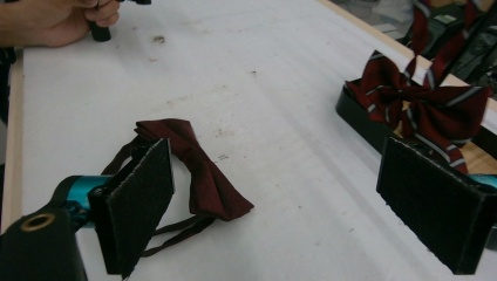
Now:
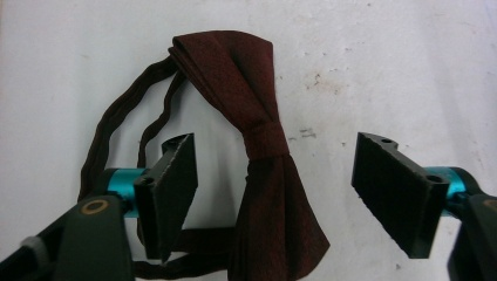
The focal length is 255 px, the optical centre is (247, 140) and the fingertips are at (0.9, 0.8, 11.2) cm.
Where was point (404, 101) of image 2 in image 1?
[271, 128]
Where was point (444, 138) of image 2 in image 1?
[298, 138]
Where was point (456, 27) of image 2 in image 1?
[283, 92]
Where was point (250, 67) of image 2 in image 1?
[179, 129]
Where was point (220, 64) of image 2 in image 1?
[162, 129]
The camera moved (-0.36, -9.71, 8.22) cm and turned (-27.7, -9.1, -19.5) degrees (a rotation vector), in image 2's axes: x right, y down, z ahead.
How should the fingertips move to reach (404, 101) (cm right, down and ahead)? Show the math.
Match in image 1: (271, 128)
Lens distortion: small
With the camera's turn undone = (271, 128) rotated by (27.7, 9.1, 19.5) degrees = (346, 9)
Disparity in y = 9 − 101 = -92 px
Pixels from centre = 9 − 140 = -131 px
Depth = (focal length × move down − pixels from centre × move ahead) / disparity = (255 × (-9.71) − (-131) × 8.22) / (-92) = (-2476.05 − (-1076.82)) / (-92) = -1399.23 / (-92) = 15.2 cm
Right of the camera ≈ 9.5 cm
Down from the camera ≈ -2.4 cm
Offset = (right, down, depth) − fingertips = (9.5, -2.4, 15.2) − (0.9, 0.8, 11.2) = (8.6, -3.2, 4.0) cm
Between the fingers? no
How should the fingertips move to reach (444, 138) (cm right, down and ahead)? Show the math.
Match in image 1: (298, 138)
Lens distortion: small
With the camera's turn undone = (298, 138) rotated by (27.7, 9.1, 19.5) degrees = (371, 32)
Disparity in y = 32 − 138 = -106 px
Pixels from centre = 32 − 140 = -108 px
Depth = (focal length × move down − pixels from centre × move ahead) / disparity = (255 × (-9.71) − (-108) × 8.22) / (-106) = (-2476.05 − (-887.76)) / (-106) = -1588.29 / (-106) = 15.0 cm
Right of the camera = (x − centre x) × depth / focal length = (444 − 247) × 15.0 / 255 = 11.6 cm
Down from the camera = (y − centre y) × depth / focal length = (138 − 140) × 15.0 / 255 = -0.1 cm
Offset = (right, down, depth) − fingertips = (11.6, -0.1, 15.0) − (0.9, 0.8, 11.2) = (10.7, -0.9, 3.8) cm
Between the fingers? no
